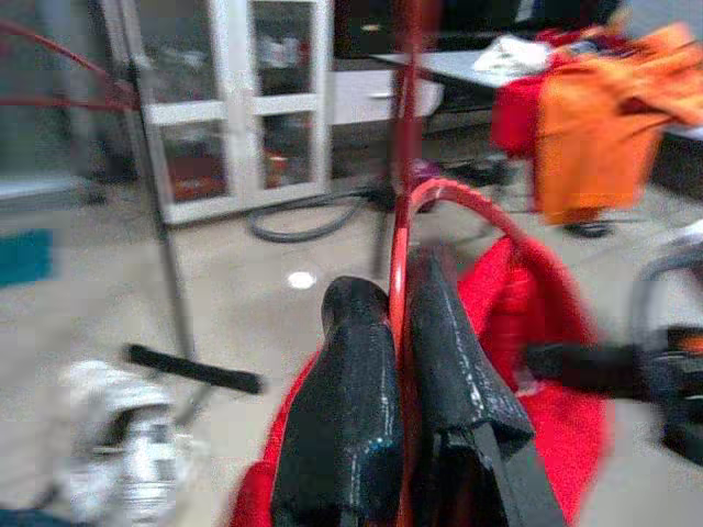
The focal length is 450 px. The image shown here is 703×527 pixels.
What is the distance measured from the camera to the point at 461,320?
0.240ft

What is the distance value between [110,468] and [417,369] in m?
0.992

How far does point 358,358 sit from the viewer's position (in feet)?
0.215

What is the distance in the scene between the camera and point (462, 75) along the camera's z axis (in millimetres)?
988

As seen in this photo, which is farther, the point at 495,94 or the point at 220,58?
the point at 220,58

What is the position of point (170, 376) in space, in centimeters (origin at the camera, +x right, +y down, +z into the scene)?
(-44.8, 27.3, 109.5)

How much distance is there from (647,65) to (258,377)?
102.0 centimetres

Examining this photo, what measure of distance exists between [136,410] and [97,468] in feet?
0.409

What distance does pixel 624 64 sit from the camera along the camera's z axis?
831 mm

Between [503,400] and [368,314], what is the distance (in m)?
0.024

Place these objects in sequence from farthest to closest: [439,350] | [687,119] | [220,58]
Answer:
[220,58] > [687,119] > [439,350]

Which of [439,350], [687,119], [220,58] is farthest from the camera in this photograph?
[220,58]

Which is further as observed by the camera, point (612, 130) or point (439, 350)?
point (612, 130)

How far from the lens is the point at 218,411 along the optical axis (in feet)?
3.344

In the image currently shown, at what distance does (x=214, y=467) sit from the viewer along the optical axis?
0.910m

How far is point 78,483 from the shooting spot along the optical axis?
83.8cm

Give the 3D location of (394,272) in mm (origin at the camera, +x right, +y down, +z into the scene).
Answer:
(8, 2, 86)

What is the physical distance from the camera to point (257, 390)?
106.1cm

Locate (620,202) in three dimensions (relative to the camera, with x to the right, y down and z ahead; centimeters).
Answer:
(44.2, -10.3, 74.0)

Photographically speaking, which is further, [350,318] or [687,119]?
[687,119]

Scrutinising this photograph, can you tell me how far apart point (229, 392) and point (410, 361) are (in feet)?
3.542

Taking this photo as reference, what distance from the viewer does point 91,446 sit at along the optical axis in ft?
2.734
